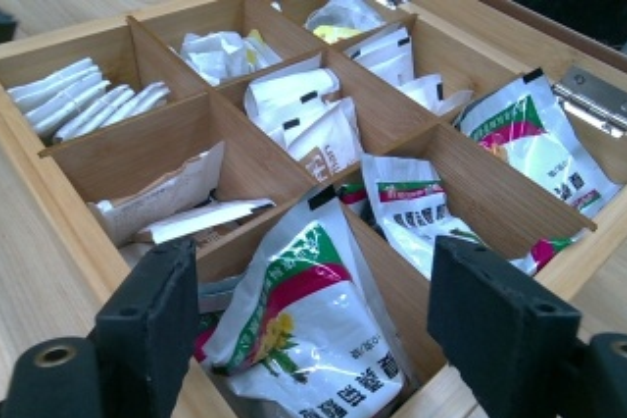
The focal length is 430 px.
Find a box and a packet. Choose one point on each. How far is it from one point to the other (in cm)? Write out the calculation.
Box: at (95, 177), depth ≈ 16.8 cm
Packet: at (302, 346), depth ≈ 13.4 cm
Gap across the image ≈ 9.9 cm
Depth gap = 16.8 − 13.4 = 3.4 cm
Straight-line distance = √(gap across the image² + depth gap²) = √(9.9² + 3.4²) = 10.5 cm
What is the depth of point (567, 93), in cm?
20.6
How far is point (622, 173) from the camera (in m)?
0.193
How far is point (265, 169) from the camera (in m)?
0.170
